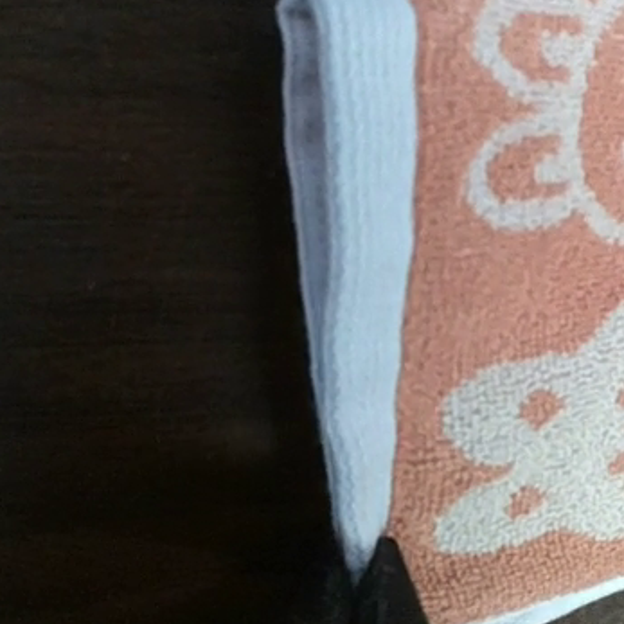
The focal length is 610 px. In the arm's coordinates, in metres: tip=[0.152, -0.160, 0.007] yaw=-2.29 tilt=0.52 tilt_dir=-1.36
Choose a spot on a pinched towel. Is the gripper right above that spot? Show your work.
Pinched towel: pixel (603, 202)
Spot straight below the gripper: (349, 556)
Error right in the image ~ 0.046 m
Error up in the image ~ 0.061 m
Image right, in the arm's axes = (cos(yaw), sin(yaw)) = (cos(-2.29), sin(-2.29)) = (-0.659, -0.752)
Image up, in the arm's axes = (-sin(yaw), cos(yaw)) = (0.752, -0.659)
Move = error right * image right + error up * image up = 0.046 * (-0.659, -0.752) + 0.061 * (0.752, -0.659) = (0.016, -0.075) m
Goal = tip + move = (0.152, -0.160) + (0.016, -0.075) = (0.168, -0.235) m
Distance to move = sqrt(0.016**2 + (-0.075)**2) = 0.077 m
Lined up (within 0.02 m)? 0.077 >= 0.02, so no
